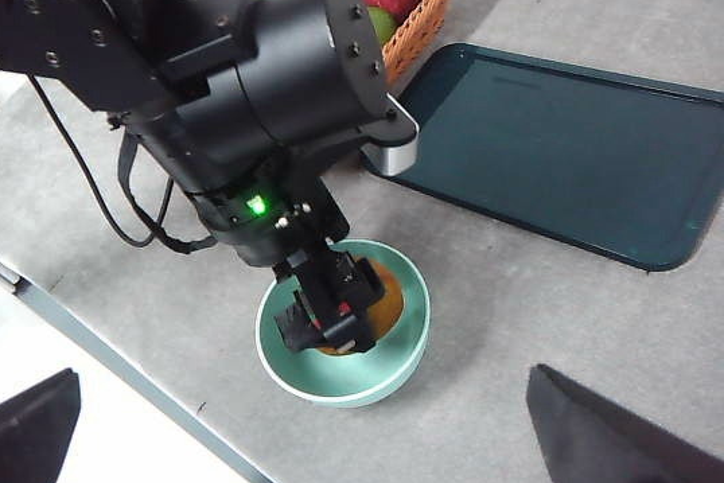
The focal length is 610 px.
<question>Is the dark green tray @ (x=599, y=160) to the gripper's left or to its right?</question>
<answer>right</answer>
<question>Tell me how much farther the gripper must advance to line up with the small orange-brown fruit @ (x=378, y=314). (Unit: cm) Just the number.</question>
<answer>23.4</answer>
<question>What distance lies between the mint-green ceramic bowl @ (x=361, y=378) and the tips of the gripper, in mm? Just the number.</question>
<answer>297</answer>
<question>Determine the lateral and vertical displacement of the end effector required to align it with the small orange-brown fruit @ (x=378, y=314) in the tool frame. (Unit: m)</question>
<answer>0.046 to the right, 0.110 down</answer>
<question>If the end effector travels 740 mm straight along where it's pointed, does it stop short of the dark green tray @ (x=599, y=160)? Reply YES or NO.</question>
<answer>NO</answer>
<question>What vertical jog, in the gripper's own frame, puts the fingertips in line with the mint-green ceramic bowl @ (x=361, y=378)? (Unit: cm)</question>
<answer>16.5 down</answer>
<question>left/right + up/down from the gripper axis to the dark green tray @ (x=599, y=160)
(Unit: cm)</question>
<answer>22.3 to the right, 4.0 down</answer>
